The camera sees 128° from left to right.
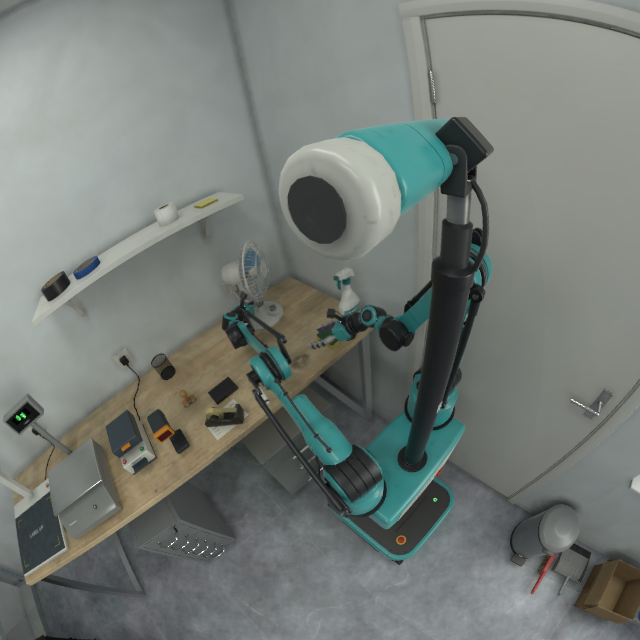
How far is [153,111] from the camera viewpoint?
2.533ft

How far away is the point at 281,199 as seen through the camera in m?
0.194

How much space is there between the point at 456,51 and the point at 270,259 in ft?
4.208

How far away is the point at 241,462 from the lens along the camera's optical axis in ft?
5.587

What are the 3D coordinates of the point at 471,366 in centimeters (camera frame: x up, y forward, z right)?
(-17.9, 98.7, 58.4)

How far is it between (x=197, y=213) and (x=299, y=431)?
985mm

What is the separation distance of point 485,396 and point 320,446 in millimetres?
786

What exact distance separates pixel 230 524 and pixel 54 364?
52.05 inches

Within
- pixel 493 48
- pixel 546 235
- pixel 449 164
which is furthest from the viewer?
pixel 546 235

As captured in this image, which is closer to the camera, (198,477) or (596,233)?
(596,233)

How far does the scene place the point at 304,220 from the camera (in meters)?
0.186

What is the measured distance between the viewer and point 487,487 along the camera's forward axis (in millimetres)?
1288

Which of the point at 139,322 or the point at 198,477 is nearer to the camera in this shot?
the point at 139,322

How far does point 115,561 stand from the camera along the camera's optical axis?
1.098 meters

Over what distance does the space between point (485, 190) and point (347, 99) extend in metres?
0.509

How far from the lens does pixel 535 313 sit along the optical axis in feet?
2.200

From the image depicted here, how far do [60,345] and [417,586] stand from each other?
205.7 centimetres

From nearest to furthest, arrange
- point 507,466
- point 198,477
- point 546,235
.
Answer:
point 546,235 → point 507,466 → point 198,477

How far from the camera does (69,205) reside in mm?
713

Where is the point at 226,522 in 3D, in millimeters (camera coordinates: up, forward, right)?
(-1242, 1384, -573)

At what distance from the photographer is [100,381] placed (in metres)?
1.056

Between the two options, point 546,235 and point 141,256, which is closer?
point 546,235

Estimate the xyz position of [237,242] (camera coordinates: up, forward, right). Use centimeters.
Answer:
(37.8, 132.2, -40.2)
